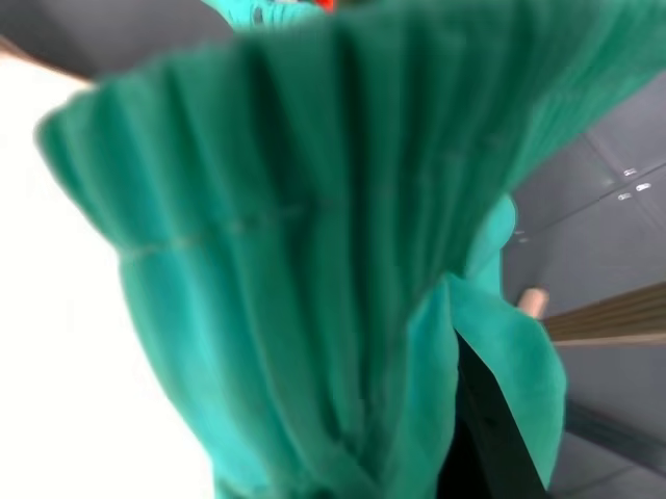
| point x=309, y=53 depth | 9.2 cm |
| depth offset point x=523, y=341 relative to point x=497, y=416 | 4.2 cm |
| point x=533, y=359 depth | 11.2 cm |
| point x=478, y=402 observed depth | 7.2 cm |
| est. distance point x=471, y=462 to point x=533, y=359 | 5.9 cm |
| distance camera to point x=471, y=462 | 6.4 cm |
| depth reading for point x=479, y=475 | 6.1 cm |
